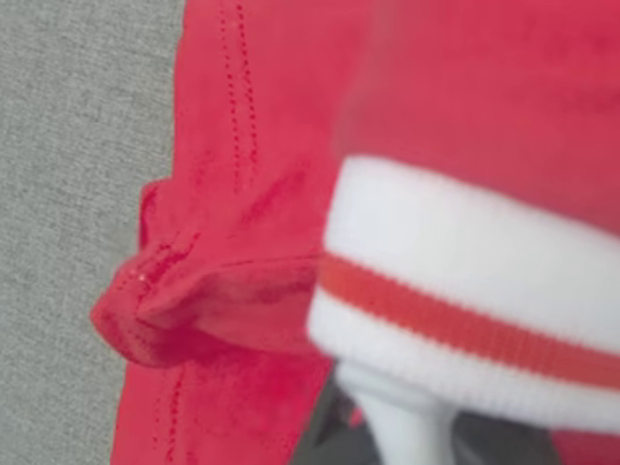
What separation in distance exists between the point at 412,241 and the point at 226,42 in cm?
13.8

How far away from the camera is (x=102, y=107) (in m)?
0.238

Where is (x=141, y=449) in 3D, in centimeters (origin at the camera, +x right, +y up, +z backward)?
(-4.2, -5.5, -21.3)

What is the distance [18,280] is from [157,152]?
6.3 centimetres

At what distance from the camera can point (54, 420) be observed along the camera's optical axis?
0.244 m

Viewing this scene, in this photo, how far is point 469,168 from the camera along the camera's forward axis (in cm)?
7.2

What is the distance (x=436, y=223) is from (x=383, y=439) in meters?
0.021

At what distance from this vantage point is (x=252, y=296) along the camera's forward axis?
169 millimetres

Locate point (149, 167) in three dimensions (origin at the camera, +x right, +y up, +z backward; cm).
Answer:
(-4.4, 1.8, -22.7)

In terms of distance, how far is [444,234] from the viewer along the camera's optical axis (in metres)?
0.072

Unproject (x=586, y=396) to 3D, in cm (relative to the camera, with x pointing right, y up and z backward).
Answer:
(2.5, -1.5, -7.2)

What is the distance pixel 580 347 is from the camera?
0.070m

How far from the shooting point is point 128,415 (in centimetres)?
21.4

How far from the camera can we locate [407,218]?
0.073m

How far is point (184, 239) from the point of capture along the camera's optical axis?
188 mm

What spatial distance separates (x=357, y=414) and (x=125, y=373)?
14.7cm

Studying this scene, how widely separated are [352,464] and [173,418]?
14.2cm
